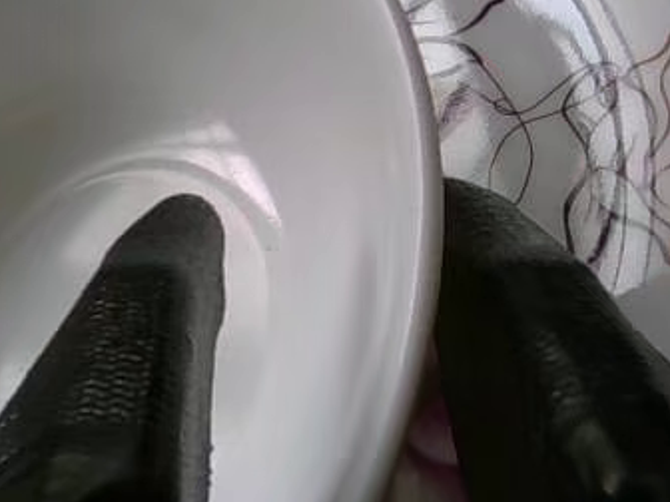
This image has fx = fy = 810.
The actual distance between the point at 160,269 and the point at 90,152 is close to 8.5 cm.
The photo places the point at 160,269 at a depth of 7.5 cm.
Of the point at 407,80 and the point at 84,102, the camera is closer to the point at 407,80.
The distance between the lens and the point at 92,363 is 6.6 cm.
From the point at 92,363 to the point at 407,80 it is 4.0 cm.
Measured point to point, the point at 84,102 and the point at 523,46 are 8.0 cm apart.
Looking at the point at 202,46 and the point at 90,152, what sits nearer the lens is the point at 202,46.
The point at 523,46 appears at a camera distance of 12.7 cm.
